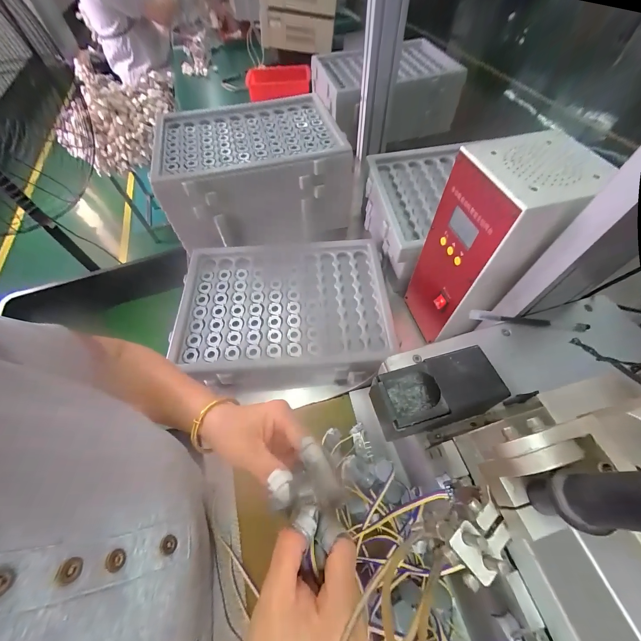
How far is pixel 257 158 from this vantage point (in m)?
0.566

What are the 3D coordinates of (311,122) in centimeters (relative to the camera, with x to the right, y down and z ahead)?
(-2.0, -47.5, 65.9)

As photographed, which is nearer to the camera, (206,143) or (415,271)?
(415,271)

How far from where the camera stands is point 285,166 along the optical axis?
0.542 meters

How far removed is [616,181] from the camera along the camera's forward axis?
0.737 feet

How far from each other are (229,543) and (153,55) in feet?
7.149

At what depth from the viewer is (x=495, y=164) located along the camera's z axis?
0.297m

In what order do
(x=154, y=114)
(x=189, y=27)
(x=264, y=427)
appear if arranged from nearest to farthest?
1. (x=264, y=427)
2. (x=154, y=114)
3. (x=189, y=27)

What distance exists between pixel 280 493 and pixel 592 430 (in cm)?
17.7

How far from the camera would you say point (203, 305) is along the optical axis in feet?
1.743

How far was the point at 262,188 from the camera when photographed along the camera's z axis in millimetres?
537

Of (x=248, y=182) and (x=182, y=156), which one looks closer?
(x=248, y=182)

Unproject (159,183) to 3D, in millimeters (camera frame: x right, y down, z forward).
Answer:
(-303, -257, 517)

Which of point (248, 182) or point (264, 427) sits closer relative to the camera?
point (264, 427)

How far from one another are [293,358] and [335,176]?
0.400 metres

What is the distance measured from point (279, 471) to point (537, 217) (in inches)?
13.16

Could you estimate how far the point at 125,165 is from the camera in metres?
1.395

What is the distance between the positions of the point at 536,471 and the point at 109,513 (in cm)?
25.3

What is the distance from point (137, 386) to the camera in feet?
0.953

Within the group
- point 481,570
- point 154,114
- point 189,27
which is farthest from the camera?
point 189,27

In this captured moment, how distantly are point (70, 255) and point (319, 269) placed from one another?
3.554ft

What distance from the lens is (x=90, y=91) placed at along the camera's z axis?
110.9cm

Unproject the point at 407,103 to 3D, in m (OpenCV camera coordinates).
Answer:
(0.285, -0.713, 0.904)
